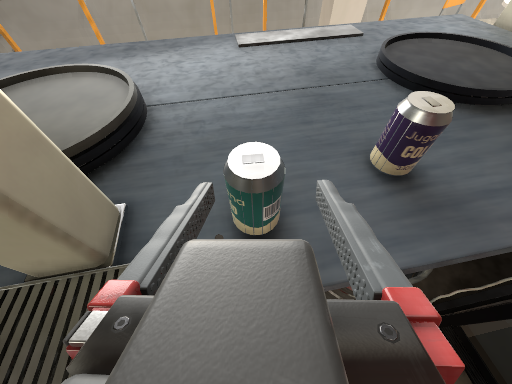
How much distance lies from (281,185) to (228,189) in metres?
0.057

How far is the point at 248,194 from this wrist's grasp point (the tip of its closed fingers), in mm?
42

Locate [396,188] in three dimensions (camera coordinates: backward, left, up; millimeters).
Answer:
(-333, -222, 6)

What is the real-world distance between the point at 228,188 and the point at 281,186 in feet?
0.184

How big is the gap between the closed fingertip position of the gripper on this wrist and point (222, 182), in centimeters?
18.9

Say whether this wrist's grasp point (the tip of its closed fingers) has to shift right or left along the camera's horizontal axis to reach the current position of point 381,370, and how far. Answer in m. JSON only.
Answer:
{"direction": "right", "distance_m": 0.020}

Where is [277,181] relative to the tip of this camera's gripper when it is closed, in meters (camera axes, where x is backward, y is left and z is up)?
(-0.042, -0.015, 0.009)

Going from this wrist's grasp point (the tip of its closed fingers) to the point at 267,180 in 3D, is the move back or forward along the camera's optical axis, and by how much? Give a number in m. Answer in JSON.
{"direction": "forward", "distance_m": 0.035}

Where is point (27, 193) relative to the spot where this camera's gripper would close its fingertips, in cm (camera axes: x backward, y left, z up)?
(-0.4, 19.3, -0.2)

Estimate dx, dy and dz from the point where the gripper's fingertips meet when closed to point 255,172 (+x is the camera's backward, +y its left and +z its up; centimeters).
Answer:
(-3.5, 0.7, 1.8)

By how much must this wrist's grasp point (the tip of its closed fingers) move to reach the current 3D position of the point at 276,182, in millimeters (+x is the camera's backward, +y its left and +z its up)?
(-42, -14, 8)

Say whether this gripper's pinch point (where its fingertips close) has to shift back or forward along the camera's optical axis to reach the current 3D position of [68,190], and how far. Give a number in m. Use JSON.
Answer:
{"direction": "forward", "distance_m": 0.047}

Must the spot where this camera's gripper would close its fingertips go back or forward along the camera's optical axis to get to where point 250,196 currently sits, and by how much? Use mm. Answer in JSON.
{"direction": "forward", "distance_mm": 42}

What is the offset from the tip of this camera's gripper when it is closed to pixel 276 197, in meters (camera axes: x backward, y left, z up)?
(-0.060, -0.016, -0.007)

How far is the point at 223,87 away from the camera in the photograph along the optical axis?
53.8 cm

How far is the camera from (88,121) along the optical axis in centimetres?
39.0

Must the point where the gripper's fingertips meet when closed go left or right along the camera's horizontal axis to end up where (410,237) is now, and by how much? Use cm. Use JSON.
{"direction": "right", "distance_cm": 20.0}

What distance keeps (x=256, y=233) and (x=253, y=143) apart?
0.116 meters

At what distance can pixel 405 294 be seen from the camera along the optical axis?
69mm

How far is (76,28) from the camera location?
3016 millimetres
